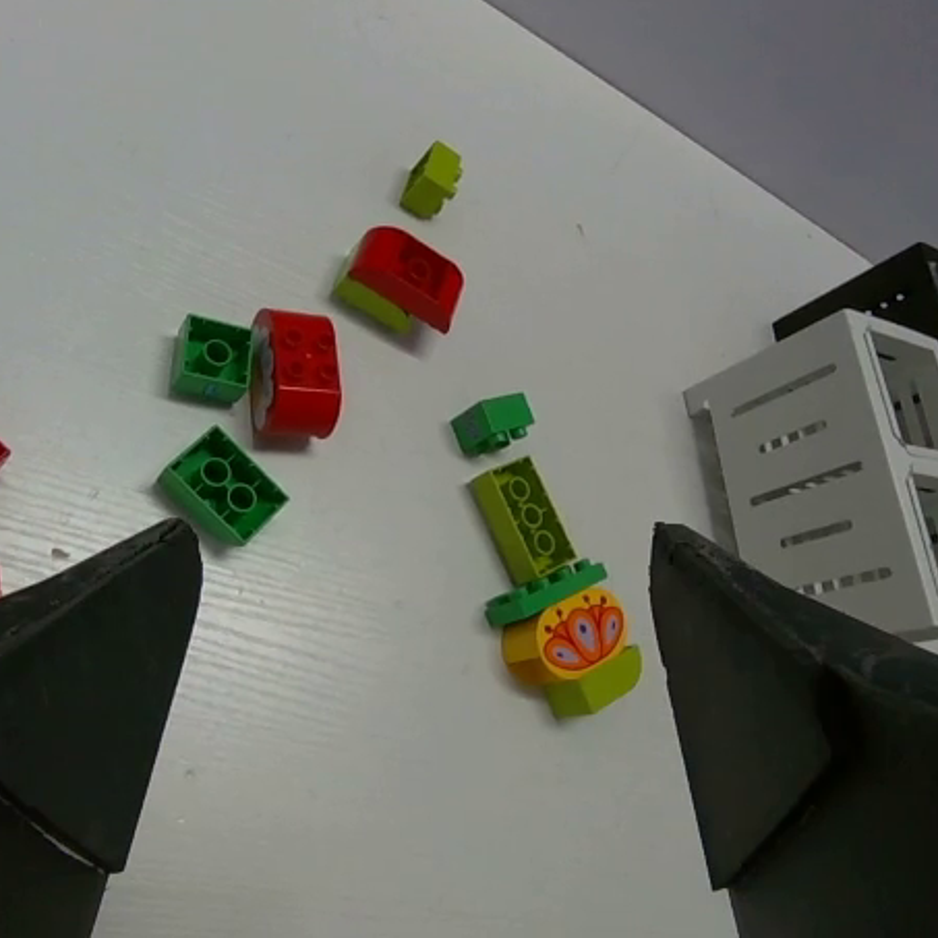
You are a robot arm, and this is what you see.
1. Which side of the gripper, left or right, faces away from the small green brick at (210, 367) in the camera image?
Right.
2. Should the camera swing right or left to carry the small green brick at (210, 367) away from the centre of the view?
Right.
